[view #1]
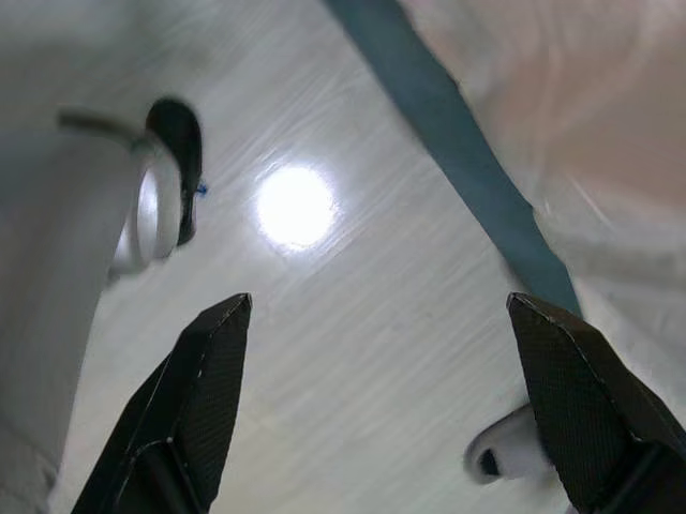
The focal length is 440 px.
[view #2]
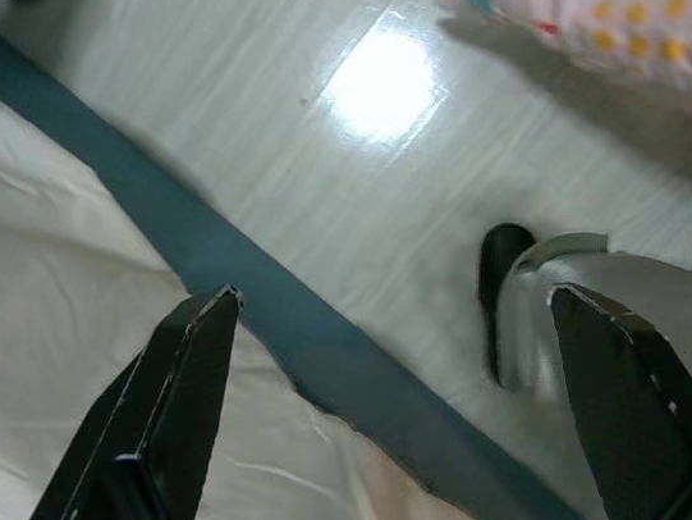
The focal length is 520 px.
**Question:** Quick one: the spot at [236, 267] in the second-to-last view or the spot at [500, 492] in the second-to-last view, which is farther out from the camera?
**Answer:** The spot at [500, 492] in the second-to-last view

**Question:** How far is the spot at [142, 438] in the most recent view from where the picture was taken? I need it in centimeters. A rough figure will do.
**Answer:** Roughly 7 centimetres

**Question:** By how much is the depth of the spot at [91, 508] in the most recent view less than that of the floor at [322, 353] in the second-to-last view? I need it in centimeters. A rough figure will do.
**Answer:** 59 centimetres

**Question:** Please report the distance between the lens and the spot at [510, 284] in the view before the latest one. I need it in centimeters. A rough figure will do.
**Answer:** Roughly 68 centimetres

